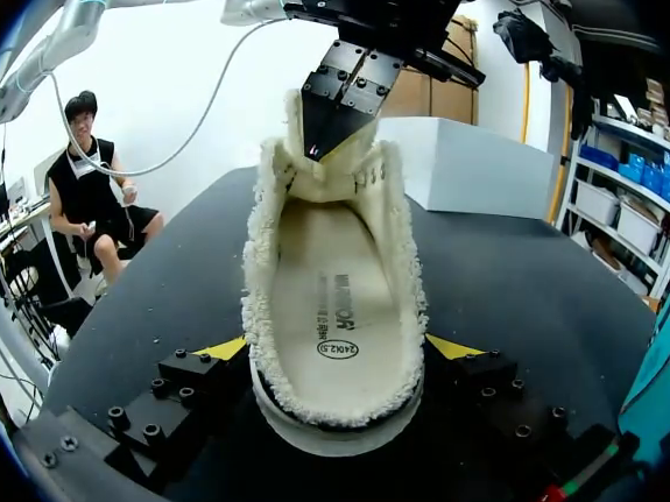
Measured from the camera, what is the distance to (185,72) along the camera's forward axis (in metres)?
1.050

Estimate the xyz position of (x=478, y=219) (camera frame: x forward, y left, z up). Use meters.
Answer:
(0.334, -0.223, 0.049)

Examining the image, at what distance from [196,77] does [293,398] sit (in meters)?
1.766

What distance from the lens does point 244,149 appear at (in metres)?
1.378

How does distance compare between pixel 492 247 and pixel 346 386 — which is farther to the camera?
pixel 492 247

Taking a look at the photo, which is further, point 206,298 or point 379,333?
point 206,298

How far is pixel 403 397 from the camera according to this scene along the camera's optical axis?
72 millimetres

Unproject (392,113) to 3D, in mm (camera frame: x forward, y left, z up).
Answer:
(1256, -332, 808)

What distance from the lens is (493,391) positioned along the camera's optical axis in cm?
5.5

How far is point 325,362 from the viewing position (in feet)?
0.301

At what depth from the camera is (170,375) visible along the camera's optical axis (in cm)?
6.1

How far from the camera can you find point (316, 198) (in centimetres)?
19.7

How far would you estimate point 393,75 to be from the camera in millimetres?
110

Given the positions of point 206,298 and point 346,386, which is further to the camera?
point 206,298

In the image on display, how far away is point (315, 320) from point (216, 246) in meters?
0.166

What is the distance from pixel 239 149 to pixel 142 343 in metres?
1.517

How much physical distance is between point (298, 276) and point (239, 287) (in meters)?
0.060
